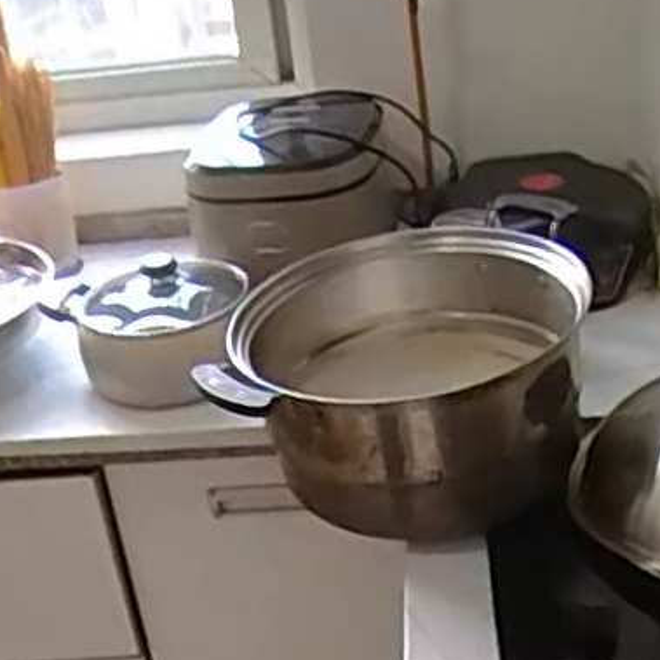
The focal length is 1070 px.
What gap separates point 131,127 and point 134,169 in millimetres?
75

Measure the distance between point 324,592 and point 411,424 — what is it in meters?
0.465

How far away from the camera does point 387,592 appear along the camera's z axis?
50.32 inches

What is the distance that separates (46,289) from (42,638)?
458 millimetres

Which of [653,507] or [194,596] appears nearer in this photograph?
[653,507]

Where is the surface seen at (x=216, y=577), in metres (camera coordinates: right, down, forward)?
(-0.140, 0.307, 1.327)

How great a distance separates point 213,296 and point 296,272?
23.5cm

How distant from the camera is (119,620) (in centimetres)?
137.5

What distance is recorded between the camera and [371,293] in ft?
4.063

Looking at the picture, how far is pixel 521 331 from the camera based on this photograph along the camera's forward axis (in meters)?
1.162

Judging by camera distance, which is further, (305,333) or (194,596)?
(194,596)

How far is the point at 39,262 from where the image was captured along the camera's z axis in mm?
1441

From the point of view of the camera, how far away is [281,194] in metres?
1.400

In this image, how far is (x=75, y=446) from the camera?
1241mm

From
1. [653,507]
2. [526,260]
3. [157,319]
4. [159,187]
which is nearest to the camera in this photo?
[653,507]

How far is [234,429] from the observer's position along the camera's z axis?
1.204 metres

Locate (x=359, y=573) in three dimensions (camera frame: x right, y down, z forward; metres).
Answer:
(0.035, 0.291, 1.274)

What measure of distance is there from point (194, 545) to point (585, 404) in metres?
0.502

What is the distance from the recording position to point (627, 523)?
0.931 metres

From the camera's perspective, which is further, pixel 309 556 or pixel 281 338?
pixel 309 556

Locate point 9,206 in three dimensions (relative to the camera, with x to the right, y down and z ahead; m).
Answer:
(-0.515, -0.199, 1.728)

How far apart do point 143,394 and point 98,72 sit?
850 mm

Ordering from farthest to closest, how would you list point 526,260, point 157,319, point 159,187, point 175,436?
1. point 159,187
2. point 157,319
3. point 175,436
4. point 526,260
